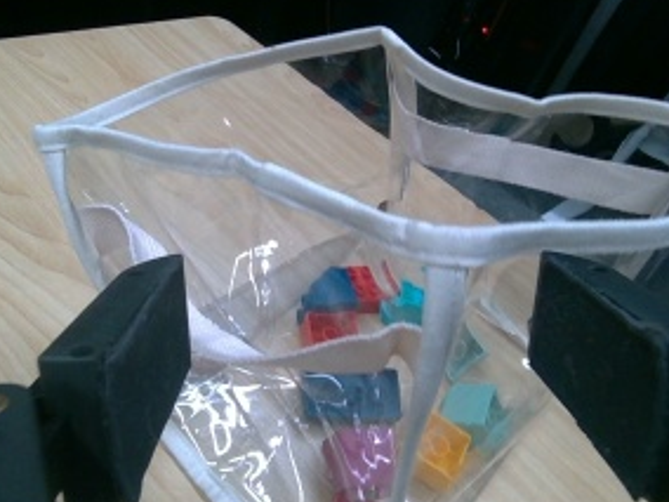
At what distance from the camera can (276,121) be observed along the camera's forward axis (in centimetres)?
51.7

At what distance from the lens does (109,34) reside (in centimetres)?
54.7

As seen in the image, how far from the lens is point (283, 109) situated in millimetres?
536

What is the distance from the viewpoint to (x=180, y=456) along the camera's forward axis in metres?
0.265

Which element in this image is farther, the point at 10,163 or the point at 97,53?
the point at 97,53

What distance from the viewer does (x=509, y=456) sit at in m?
0.325

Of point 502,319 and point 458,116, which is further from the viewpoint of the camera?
point 502,319

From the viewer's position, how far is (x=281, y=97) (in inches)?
21.77

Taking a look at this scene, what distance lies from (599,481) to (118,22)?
1.546 m

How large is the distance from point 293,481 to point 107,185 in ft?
0.589

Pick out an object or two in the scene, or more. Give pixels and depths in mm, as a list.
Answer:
- bricks (349, 394): 317 mm

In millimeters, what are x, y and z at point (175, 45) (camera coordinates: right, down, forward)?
(-179, -231, 569)

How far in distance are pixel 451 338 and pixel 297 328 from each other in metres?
0.211

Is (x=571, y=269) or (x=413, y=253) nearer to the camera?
(x=571, y=269)

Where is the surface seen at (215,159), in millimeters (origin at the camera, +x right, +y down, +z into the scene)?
(-42, -33, 180)

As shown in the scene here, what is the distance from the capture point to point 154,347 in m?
0.079

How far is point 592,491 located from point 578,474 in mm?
11

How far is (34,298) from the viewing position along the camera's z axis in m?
0.307
